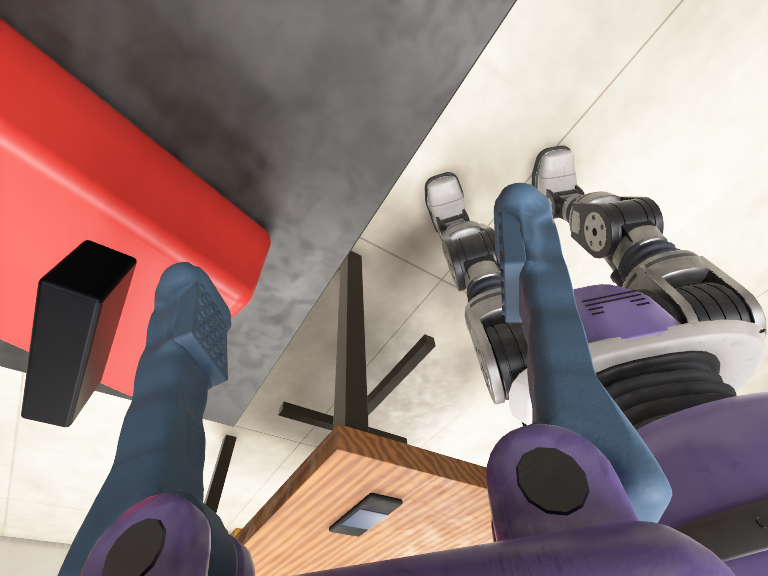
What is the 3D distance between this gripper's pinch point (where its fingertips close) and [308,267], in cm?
23.6

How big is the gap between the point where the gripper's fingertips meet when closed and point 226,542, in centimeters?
9.0

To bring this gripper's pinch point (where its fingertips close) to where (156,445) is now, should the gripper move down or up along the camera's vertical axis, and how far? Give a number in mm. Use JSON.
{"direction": "down", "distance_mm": 44}

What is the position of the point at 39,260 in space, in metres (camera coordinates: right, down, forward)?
(-0.211, -0.017, 0.227)

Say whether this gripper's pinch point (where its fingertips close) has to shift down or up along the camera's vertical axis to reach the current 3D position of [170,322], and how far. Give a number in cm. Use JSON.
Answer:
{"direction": "down", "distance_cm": 2.1}

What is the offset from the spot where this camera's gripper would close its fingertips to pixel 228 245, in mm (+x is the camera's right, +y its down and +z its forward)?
(-103, -20, 137)

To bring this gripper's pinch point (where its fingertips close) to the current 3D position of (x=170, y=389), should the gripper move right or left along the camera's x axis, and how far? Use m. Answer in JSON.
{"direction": "left", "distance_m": 0.041}

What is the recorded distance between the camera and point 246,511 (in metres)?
2.35

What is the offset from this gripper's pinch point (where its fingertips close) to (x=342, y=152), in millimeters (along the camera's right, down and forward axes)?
(-22, -98, 164)

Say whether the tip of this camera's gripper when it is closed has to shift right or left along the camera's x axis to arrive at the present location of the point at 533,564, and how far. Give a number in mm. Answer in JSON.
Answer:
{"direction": "right", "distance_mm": 26}

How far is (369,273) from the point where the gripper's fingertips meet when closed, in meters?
1.19

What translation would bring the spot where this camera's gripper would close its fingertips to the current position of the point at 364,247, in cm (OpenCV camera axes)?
(-5.4, -12.5, 111.8)

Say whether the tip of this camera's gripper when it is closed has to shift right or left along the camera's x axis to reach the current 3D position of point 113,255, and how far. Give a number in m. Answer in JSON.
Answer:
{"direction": "left", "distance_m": 0.099}

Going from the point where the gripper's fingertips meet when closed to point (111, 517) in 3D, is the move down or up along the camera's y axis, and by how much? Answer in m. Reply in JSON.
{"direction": "down", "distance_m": 0.052}

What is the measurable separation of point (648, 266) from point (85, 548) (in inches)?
33.21

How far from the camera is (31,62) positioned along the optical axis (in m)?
0.23

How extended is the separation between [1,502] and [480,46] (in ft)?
10.41

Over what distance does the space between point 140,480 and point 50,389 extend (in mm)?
132

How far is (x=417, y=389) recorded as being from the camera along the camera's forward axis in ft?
5.68

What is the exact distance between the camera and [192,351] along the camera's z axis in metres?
0.10
